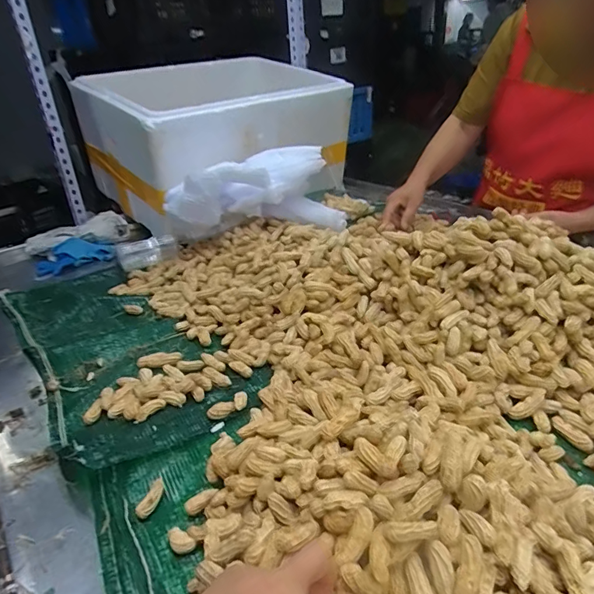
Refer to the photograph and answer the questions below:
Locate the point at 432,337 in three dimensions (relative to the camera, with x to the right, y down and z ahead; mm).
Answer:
(183, 55, 587)

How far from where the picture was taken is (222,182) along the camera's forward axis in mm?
850

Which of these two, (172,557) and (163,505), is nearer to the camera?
(172,557)

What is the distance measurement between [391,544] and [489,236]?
1.555 feet

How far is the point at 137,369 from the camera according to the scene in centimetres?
64.6

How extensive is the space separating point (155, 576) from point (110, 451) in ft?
0.512

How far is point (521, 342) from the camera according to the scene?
553 mm

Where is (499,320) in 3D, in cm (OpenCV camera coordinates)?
(26.7, 3.1, 57.2)

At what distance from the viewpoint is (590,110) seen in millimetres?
852

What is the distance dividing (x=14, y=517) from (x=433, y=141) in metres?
1.114

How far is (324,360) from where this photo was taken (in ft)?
1.955

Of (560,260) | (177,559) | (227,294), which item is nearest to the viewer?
(177,559)

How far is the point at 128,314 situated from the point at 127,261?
0.163 m

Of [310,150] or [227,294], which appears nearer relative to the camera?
[227,294]

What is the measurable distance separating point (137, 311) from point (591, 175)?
94.7 centimetres

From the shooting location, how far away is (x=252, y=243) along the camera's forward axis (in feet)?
2.687

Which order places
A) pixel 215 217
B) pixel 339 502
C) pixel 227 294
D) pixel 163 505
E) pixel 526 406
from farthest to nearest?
pixel 215 217 → pixel 227 294 → pixel 526 406 → pixel 163 505 → pixel 339 502

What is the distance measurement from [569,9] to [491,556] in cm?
93.9

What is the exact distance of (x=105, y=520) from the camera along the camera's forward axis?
1.436 feet

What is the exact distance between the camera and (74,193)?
44.11 inches

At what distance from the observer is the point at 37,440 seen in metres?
0.538

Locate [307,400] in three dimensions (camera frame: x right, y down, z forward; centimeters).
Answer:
(1.2, 12.1, 50.5)

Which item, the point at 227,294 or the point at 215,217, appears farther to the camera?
the point at 215,217
